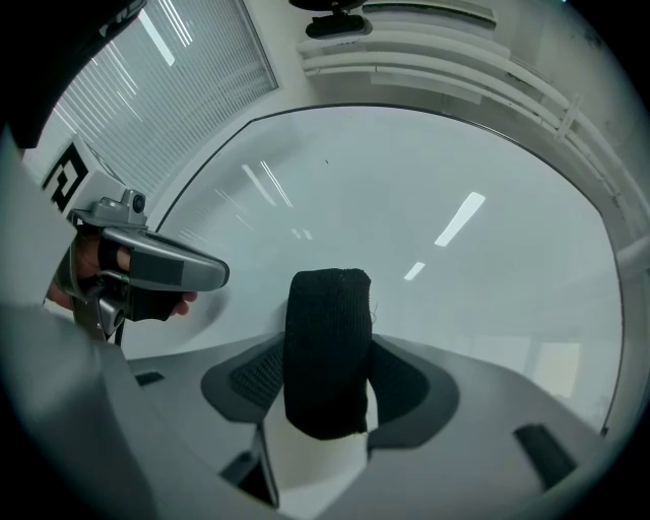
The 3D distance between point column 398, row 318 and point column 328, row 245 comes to 0.090 meters.
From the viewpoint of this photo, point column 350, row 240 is 0.146 meters away.
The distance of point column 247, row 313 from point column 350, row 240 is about 0.126 meters.
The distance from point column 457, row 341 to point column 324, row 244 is 0.147 meters.
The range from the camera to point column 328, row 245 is 0.149 meters.
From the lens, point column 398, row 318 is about 0.112 meters away.
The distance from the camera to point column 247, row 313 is 0.139 meters.
